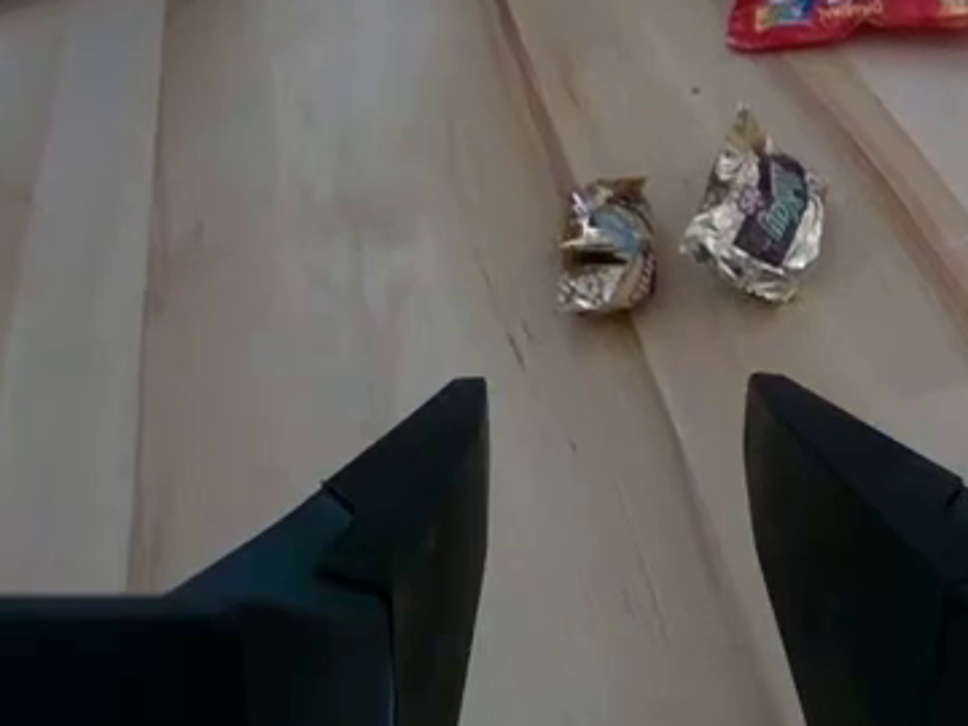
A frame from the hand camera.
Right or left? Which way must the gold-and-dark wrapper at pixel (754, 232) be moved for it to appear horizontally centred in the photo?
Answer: left
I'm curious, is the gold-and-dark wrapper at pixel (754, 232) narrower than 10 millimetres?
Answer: no
